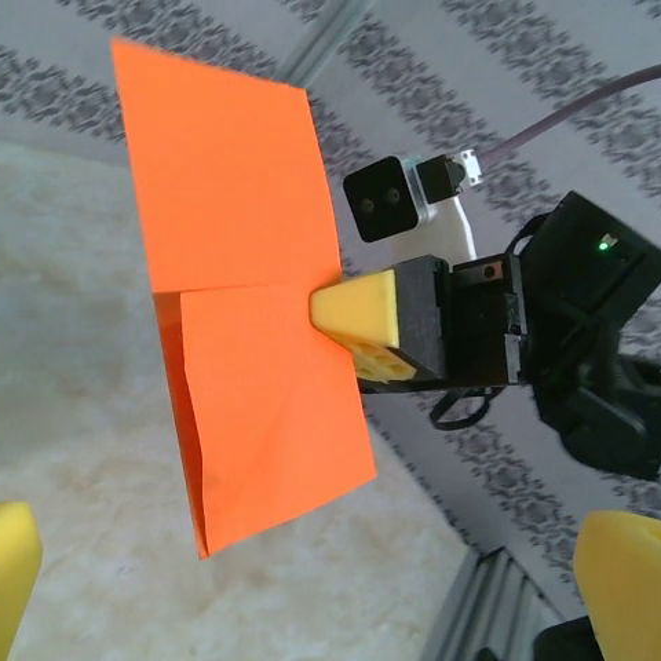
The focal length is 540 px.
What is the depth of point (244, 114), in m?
0.215
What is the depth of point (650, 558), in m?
0.075
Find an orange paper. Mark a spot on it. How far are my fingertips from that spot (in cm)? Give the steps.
Where the fingertips would meet: at (308, 533), depth ≈ 9.4 cm
Orange paper: at (227, 172), depth ≈ 20.4 cm
Forward = object depth − fingertip depth = 20.4 − 9.4 = 11.0 cm
Right of the fingertips ≈ -2.9 cm
Down from the fingertips ≈ -9.5 cm
Straight-line distance = √(forward² + right² + down²) = √(11.0² + (-2.9)² + (-9.5)²) = 14.8 cm
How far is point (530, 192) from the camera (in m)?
0.698
